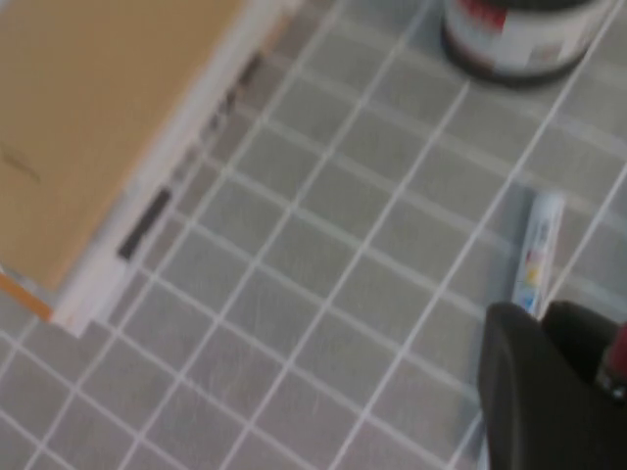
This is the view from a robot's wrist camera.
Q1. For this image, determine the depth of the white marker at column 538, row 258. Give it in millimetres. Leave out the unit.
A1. 301

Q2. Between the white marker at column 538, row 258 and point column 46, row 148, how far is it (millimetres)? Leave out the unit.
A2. 285

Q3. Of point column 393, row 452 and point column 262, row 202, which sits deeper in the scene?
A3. point column 262, row 202

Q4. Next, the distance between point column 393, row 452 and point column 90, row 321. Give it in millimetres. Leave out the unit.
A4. 189

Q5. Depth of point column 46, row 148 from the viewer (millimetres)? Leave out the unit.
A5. 356

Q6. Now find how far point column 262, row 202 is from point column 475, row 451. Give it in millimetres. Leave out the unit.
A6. 178

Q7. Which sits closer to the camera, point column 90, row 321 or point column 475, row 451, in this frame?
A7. point column 475, row 451

